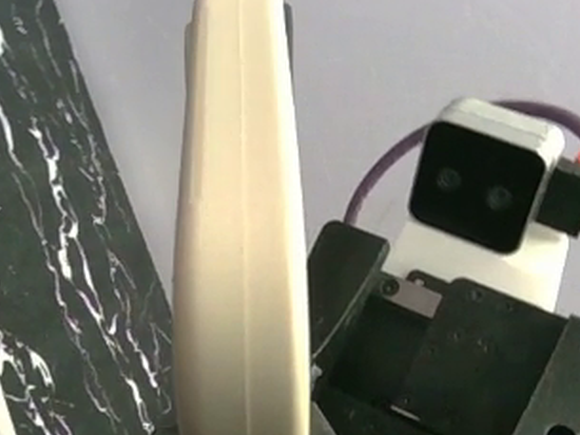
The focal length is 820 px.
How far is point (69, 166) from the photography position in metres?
0.605

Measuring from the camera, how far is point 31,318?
1.626ft

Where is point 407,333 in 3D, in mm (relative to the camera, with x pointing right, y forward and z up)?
(39, 275, -39)

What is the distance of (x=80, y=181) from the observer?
615mm

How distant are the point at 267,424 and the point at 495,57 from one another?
61.9 cm

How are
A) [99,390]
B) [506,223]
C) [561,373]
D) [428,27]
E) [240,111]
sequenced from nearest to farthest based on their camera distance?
[240,111] → [561,373] → [506,223] → [99,390] → [428,27]

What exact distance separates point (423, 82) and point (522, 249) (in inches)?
15.96

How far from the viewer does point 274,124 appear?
94mm

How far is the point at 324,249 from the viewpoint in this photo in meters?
0.270

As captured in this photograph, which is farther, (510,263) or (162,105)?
(162,105)

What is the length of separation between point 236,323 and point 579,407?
177 mm

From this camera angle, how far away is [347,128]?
691mm

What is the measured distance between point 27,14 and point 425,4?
30.2 cm

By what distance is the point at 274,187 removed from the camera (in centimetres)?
8.8

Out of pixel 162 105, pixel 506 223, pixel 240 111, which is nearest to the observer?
pixel 240 111

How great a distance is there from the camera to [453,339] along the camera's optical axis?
263 millimetres

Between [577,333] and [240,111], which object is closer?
[240,111]

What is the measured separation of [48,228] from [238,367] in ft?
1.617

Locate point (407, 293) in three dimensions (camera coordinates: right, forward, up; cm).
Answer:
(4.0, 27.9, -2.6)

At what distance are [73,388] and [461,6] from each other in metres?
0.409

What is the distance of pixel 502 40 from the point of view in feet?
2.160

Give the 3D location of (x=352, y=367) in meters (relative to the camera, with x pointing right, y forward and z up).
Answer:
(0.021, 0.271, -0.050)

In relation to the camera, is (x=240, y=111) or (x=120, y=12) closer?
(x=240, y=111)
